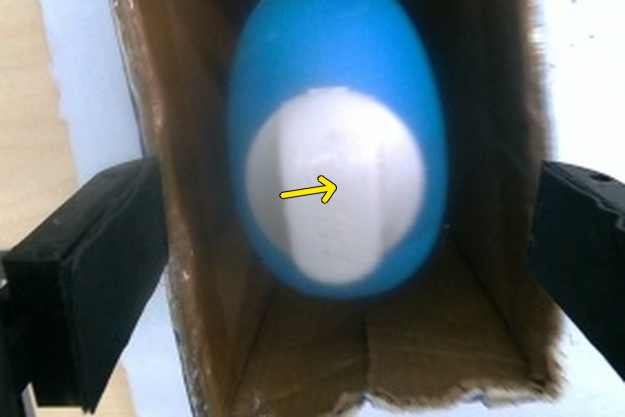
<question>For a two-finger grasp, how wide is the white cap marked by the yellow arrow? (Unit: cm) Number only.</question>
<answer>3.2</answer>
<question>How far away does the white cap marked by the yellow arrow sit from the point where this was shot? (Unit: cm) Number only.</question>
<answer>8.2</answer>
